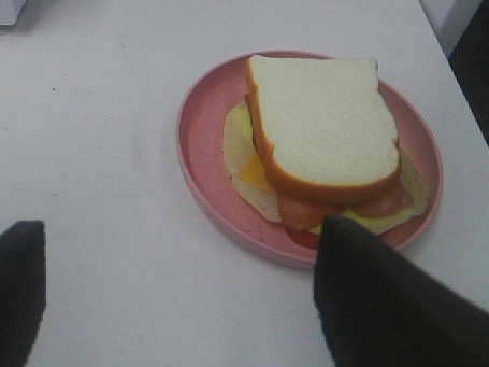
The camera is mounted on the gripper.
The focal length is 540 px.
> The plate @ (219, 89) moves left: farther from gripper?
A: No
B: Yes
A
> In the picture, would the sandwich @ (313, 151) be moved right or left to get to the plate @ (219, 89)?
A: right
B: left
B
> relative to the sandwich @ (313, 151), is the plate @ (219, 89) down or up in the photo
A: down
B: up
B
